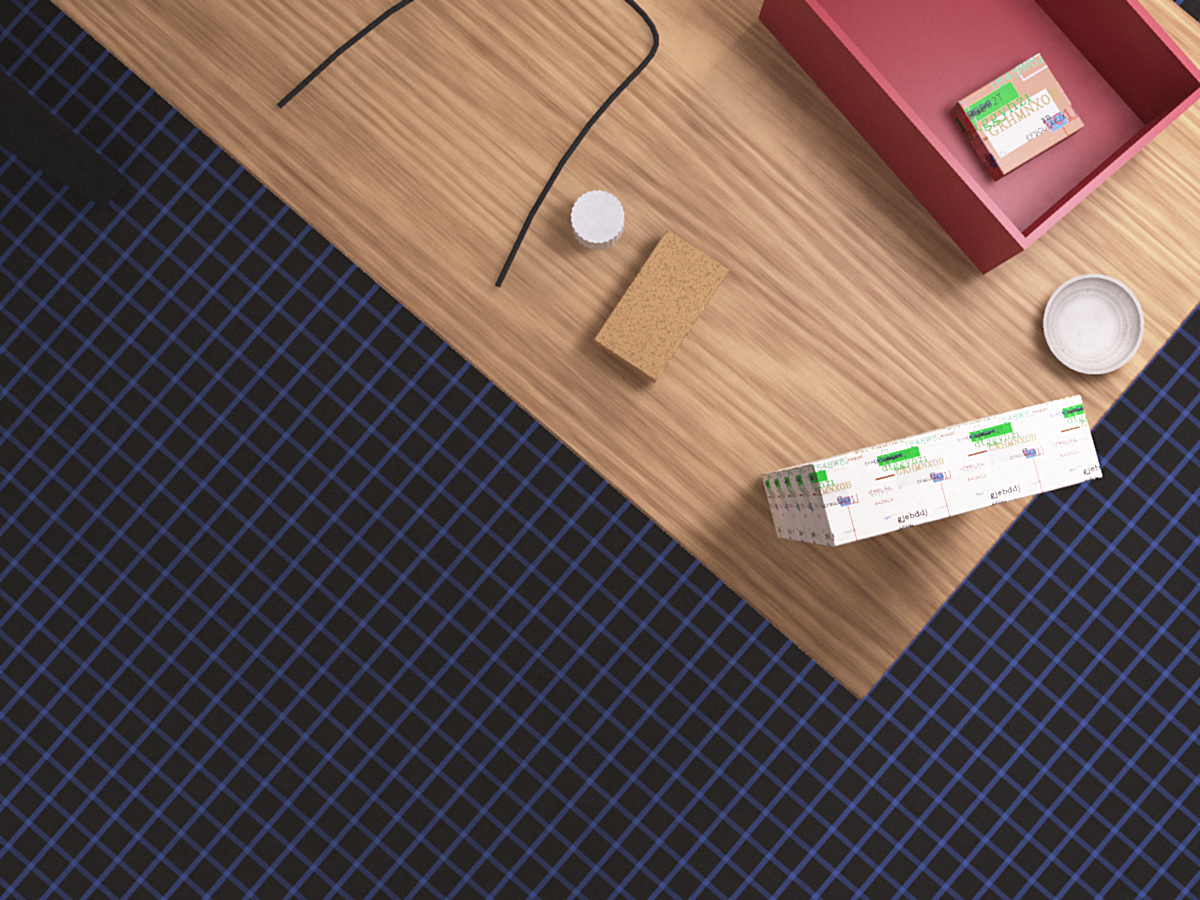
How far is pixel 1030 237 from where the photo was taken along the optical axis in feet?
3.643

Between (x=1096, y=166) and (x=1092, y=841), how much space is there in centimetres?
120.9

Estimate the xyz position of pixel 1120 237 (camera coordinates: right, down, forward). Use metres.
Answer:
(0.455, -0.186, 1.231)

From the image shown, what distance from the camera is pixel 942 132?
4.042ft

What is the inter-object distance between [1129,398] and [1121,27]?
3.427 ft

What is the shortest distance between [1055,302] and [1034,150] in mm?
131

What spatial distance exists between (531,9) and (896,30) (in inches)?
12.65

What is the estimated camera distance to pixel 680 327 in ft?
3.940

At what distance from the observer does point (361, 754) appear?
6.804ft

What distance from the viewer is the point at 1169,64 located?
44.60 inches

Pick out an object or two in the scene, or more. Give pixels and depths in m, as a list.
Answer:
- cap [597, 220]: 1.200 m

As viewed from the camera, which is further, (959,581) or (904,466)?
(959,581)

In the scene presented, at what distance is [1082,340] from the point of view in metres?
1.223

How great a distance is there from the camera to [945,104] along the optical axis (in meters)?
1.233

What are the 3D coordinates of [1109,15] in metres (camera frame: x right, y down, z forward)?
(0.418, -0.356, 1.154)

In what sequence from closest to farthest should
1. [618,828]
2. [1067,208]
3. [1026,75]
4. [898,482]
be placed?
[898,482]
[1067,208]
[1026,75]
[618,828]

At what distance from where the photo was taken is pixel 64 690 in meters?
2.078
